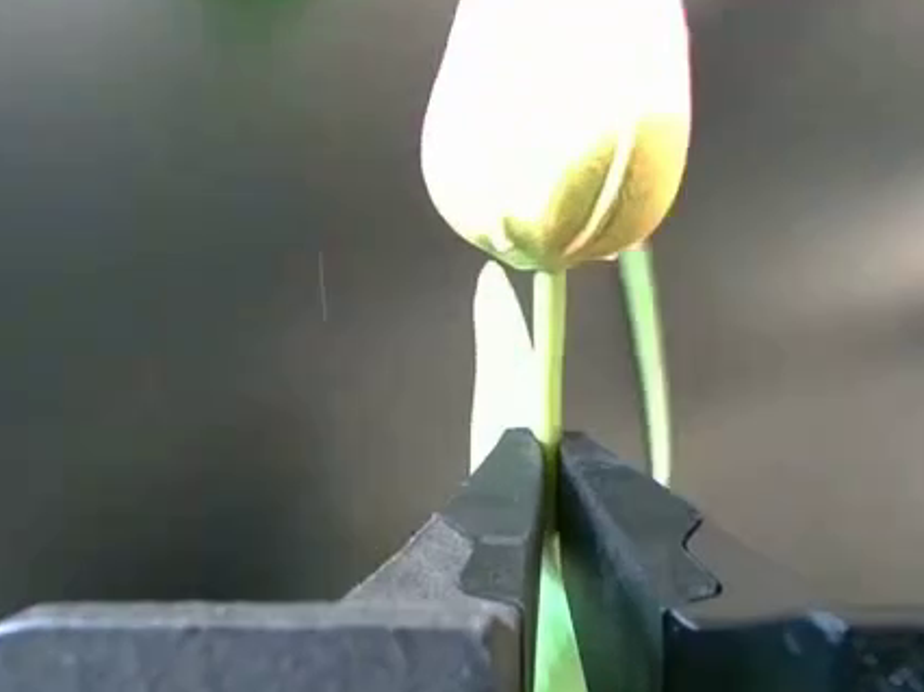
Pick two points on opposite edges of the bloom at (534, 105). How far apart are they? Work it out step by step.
Actual size ≈ 3.4 cm
Edge pixels: (430, 105), (688, 105)
Size in pixels = 688 - 430 = 258 px
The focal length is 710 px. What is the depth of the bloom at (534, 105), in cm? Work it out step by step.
Depth = focal length × actual size / size in pixels = 710 × 3.4 / 258 = 9.4 cm
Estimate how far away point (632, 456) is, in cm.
22.6
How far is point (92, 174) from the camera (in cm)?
18.1
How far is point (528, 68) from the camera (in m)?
0.09
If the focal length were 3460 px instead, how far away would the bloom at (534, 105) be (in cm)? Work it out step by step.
Depth = focal length × actual size / size in pixels = 3460 × 3.4 / 258 = 45.6 cm
